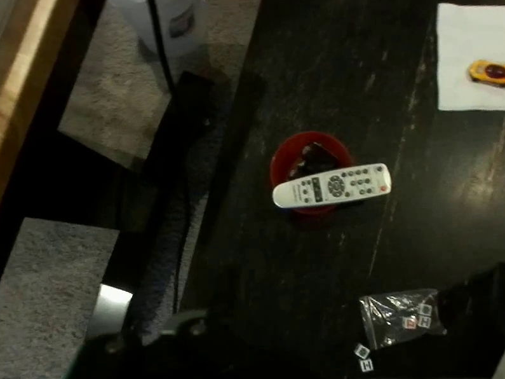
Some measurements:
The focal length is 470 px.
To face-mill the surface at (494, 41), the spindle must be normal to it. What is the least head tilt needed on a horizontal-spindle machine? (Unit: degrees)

88 deg

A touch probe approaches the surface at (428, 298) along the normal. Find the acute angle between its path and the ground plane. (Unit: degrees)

90 deg

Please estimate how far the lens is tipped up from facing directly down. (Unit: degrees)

6 deg

